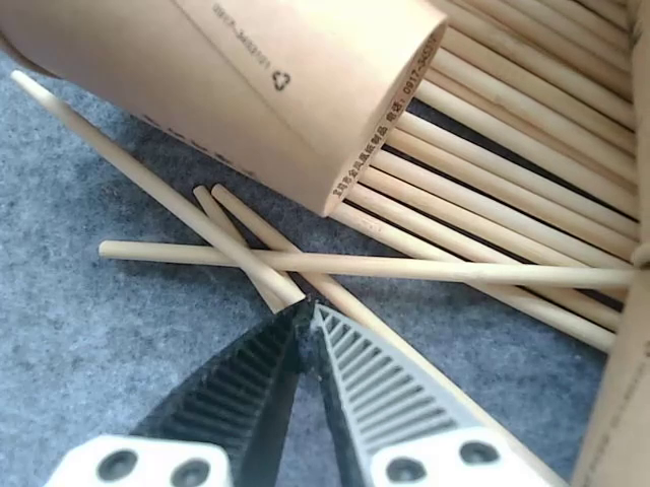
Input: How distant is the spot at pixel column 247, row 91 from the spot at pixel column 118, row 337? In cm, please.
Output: Approximately 9.3 cm.
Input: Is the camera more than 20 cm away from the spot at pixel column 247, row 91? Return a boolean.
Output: False
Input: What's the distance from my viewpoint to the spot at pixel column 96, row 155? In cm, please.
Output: 15.1 cm from the camera.
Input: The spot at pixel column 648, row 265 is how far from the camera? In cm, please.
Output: Roughly 12.6 cm.
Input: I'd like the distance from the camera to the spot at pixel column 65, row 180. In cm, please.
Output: 15.1 cm, roughly.
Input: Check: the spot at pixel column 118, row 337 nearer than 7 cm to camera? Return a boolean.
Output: False
